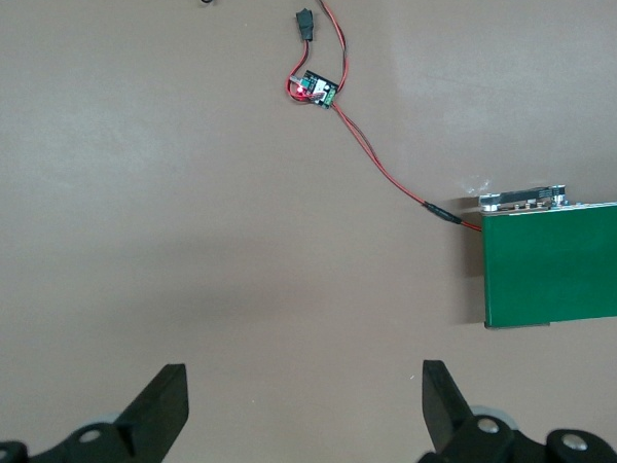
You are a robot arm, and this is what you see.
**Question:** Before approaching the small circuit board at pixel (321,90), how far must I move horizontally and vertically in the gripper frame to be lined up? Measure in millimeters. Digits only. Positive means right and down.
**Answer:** (-5, -205)

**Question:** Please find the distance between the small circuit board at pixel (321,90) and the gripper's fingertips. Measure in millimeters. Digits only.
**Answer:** 443

